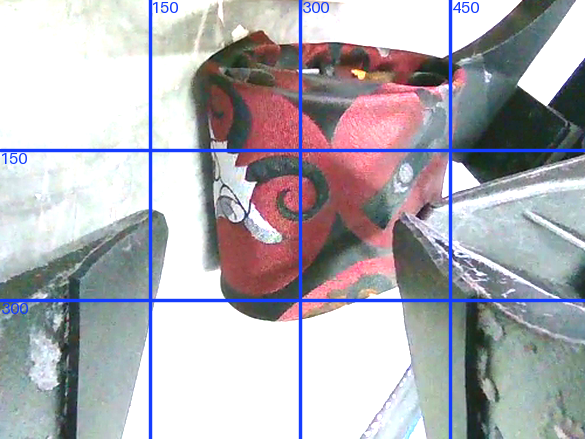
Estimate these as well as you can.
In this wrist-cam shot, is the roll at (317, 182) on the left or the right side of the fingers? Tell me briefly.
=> Looks like right.
